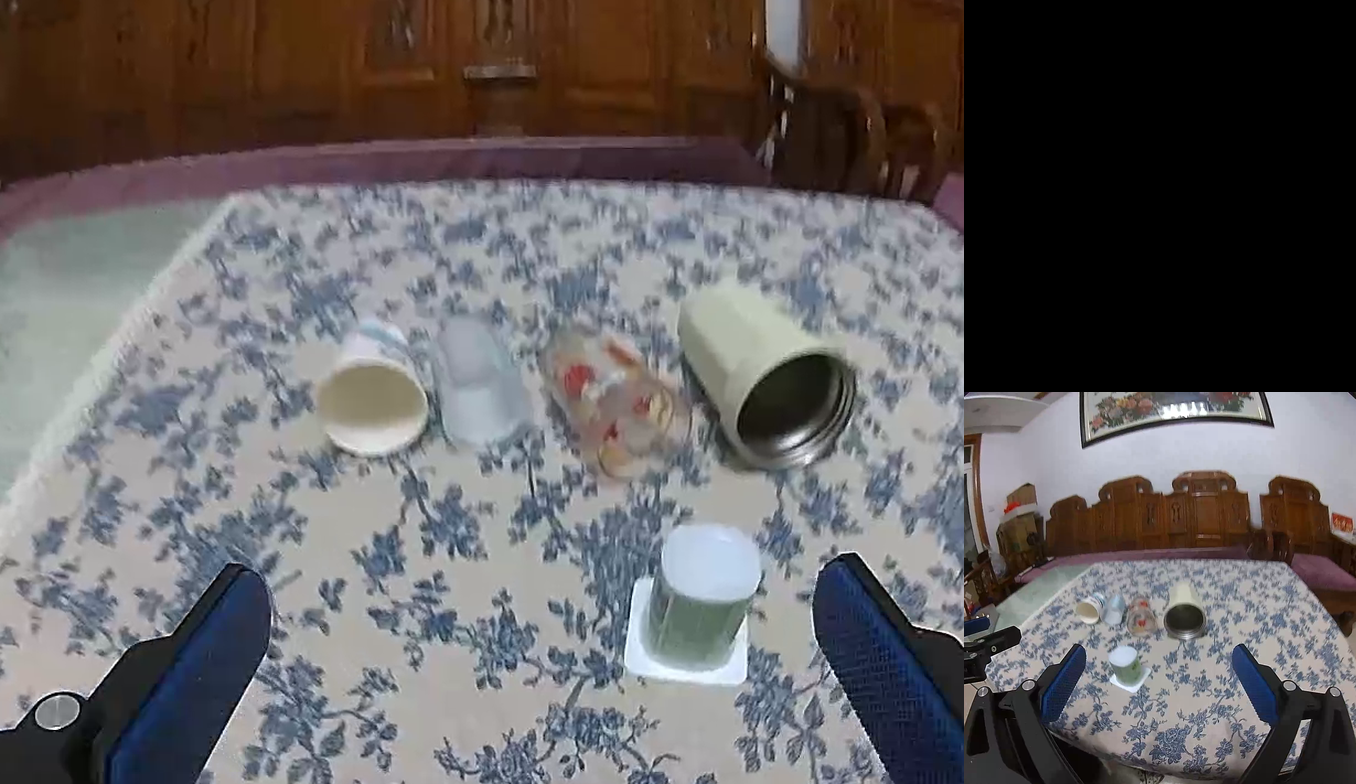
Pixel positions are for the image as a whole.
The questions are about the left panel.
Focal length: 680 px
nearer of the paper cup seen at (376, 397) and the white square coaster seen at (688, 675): The white square coaster
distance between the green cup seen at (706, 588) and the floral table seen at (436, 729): 13.9 cm
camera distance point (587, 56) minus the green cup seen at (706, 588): 105.0 cm
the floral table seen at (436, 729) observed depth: 28.5 cm
